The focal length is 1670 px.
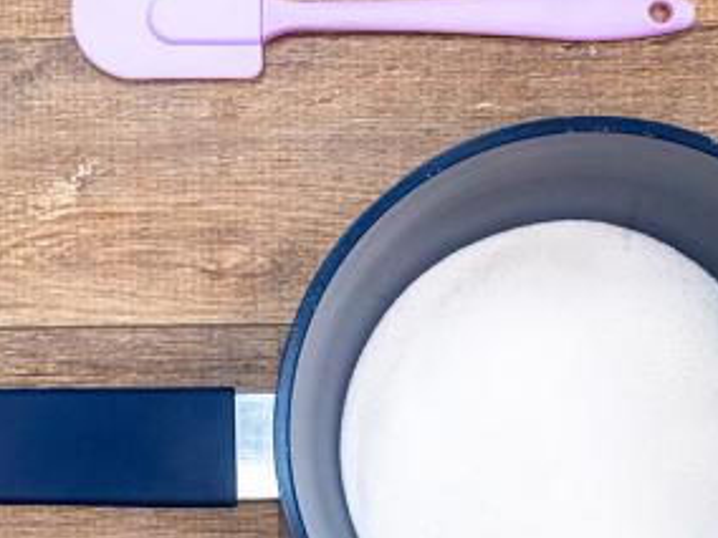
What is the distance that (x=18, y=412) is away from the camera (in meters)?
0.52

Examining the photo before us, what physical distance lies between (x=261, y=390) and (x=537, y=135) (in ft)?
0.53

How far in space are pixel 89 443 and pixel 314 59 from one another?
0.58 ft

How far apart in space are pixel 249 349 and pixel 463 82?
0.41 ft

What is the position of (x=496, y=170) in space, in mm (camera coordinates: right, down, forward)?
(42, -30, 517)

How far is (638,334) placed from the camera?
562mm

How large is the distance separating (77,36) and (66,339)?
11 cm

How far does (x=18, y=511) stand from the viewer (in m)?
0.60

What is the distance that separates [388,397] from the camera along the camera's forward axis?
1.85 ft

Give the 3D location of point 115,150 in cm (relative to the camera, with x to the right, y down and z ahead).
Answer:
(-9, -4, 61)

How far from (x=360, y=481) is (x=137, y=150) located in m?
0.15

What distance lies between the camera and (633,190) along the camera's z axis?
1.77 feet

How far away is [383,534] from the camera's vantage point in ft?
1.82

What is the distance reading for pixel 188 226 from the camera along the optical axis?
2.00 ft

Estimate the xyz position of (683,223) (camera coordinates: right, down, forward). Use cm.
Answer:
(11, -1, 55)

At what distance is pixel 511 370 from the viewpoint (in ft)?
1.83

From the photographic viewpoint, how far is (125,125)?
0.61 meters

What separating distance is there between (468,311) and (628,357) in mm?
55
